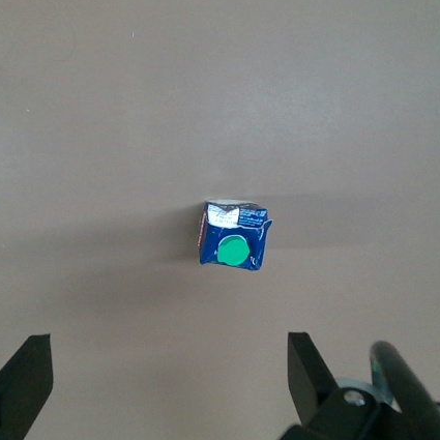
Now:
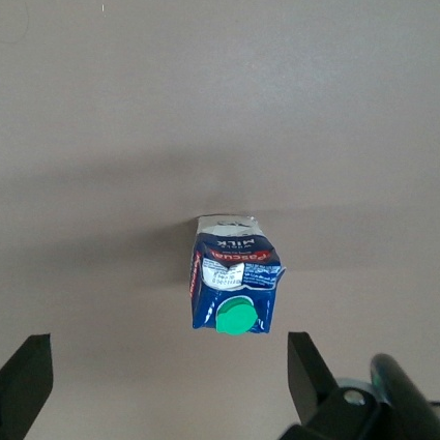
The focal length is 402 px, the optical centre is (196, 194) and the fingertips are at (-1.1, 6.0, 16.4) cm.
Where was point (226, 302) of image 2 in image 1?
[226, 239]
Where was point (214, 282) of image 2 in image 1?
[216, 221]
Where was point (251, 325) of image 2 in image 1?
[244, 258]
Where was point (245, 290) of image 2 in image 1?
[240, 229]
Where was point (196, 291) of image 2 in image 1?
[202, 237]
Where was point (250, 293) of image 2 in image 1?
[243, 232]
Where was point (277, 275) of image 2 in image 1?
[265, 221]
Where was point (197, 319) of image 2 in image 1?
[203, 255]
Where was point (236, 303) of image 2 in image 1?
[233, 239]
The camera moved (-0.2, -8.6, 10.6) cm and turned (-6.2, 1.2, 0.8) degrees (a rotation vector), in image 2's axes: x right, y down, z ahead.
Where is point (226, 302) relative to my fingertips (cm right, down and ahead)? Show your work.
Same point in image 1: (226, 239)
Lens distortion: small
Corrected for the turn = (226, 239) rotated by (6.2, -1.2, -0.8) degrees = (218, 195)
Parallax in y = 195 - 302 = -107 px
Pixels from centre = 195 - 194 = 1 px
Depth = (focal length * move down - pixels from centre * move ahead) / parallax = (402 * (-8.6) - 1 * 10.6) / (-107) = (-3457.2 - 10.6) / (-107) = -3467.8 / (-107) = 32.4 cm
Right of the camera = (x - centre x) * depth / focal length = (226 - 196) * 32.4 / 402 = 2.4 cm
Down from the camera = (y - centre y) * depth / focal length = (302 - 194) * 32.4 / 402 = 8.7 cm
From the fingertips = (right, down, depth) - fingertips = (2.4, 8.7, 32.4) - (-1.1, 6.0, 16.4) = (3.5, 2.7, 16.0) cm
If I closed now, would that point be between the fingertips? no
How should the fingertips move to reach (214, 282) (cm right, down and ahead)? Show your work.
Same point in image 1: (216, 221)
Lens distortion: small
Corrected for the turn = (216, 221) rotated by (6.2, -1.2, -0.8) degrees = (208, 177)
Parallax in y = 177 - 282 = -105 px
Pixels from centre = 177 - 194 = -17 px
Depth = (focal length * move down - pixels from centre * move ahead) / parallax = (402 * (-8.6) - (-17) * 10.6) / (-105) = (-3457.2 - (-180.2)) / (-105) = -3277 / (-105) = 31.2 cm
Right of the camera = (x - centre x) * depth / focal length = (214 - 196) * 31.2 / 402 = 1.4 cm
Down from the camera = (y - centre y) * depth / focal length = (282 - 194) * 31.2 / 402 = 6.8 cm
From the fingertips = (right, down, depth) - fingertips = (1.4, 6.8, 31.2) - (-1.1, 6.0, 16.4) = (2.5, 0.8, 14.8) cm
If I closed now, would that point be between the fingertips? no
